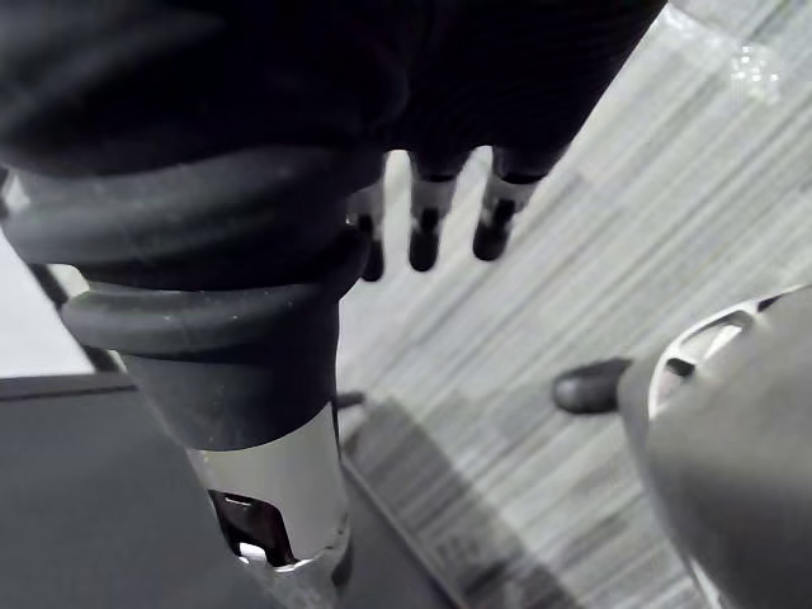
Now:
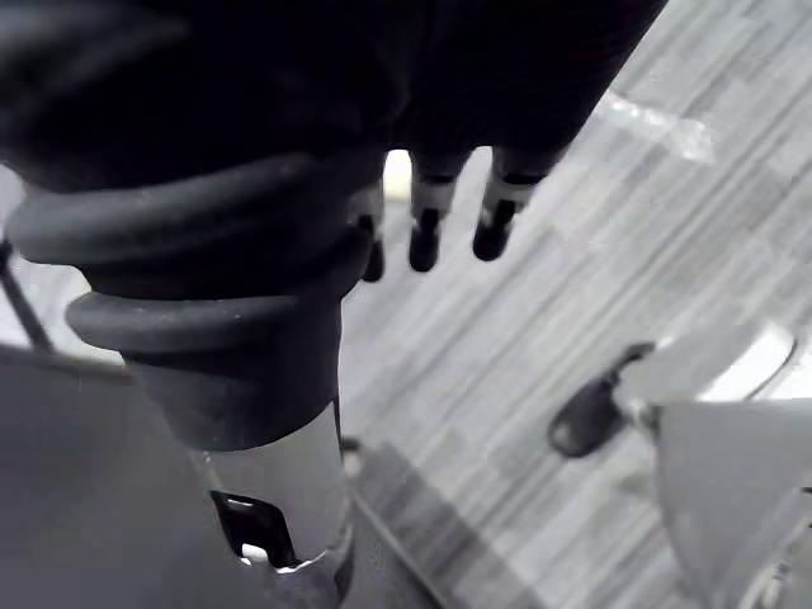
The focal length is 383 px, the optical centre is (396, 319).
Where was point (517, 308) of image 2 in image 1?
[531, 268]
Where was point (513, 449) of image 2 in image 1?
[515, 410]
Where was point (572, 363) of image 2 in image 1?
[585, 329]
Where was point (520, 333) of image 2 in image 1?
[533, 294]
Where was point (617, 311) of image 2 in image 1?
[639, 275]
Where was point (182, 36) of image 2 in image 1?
on the gripper
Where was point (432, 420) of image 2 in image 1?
[437, 378]
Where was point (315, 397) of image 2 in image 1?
on the gripper
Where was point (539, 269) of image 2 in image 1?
[560, 224]
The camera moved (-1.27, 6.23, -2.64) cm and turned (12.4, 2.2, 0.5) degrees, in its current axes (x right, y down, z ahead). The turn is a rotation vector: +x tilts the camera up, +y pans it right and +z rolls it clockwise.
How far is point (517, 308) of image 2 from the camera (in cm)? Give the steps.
Match in image 1: (531, 268)
Lens distortion: small
With the camera's turn undone = (531, 268) rotated by (-12.4, -2.2, -0.5) degrees = (514, 350)
Shift in y = 350 - 308 = 42 px
Pixels from centre = 350 - 319 = 31 px
Depth = (focal length · move down - pixels from centre · move ahead) / shift = (383 · 6.23 - 31 · (-2.64)) / 42 = (2386.09 - (-81.84)) / 42 = 2467.93 / 42 = 58.8 cm
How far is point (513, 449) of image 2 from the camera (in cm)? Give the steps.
Match in image 1: (515, 410)
Lens distortion: small
With the camera's turn undone = (515, 410) rotated by (-12.4, -2.2, -0.5) degrees = (509, 501)
Shift in y = 501 - 449 = 52 px
Pixels from centre = 501 - 319 = 182 px
Depth = (focal length · move down - pixels from centre · move ahead) / shift = (383 · 6.23 - 182 · (-2.64)) / 52 = (2386.09 - (-480.48)) / 52 = 2866.57 / 52 = 55.1 cm
